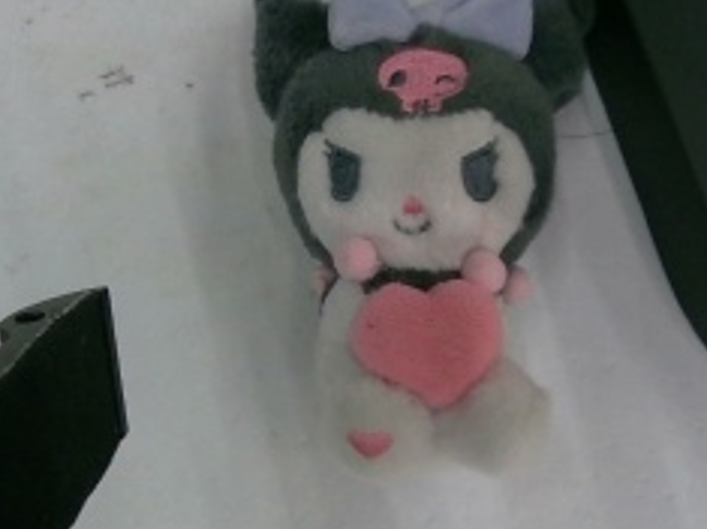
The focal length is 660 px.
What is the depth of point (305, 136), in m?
0.140
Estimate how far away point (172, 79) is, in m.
0.185
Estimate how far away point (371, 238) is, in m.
0.136
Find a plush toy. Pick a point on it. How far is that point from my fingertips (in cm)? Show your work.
Where the fingertips would meet: pixel (409, 323), depth ≈ 11.2 cm
Plush toy: pixel (413, 94), depth ≈ 13.5 cm
Ahead = object depth - fingertip depth = 13.5 - 11.2 = 2.3 cm
Right of the fingertips ≈ 0.3 cm
Down from the fingertips ≈ -4.6 cm
Distance = √(ahead² + right² + down²) = √(2.3² + 0.3² + (-4.6)²) = 5.2 cm
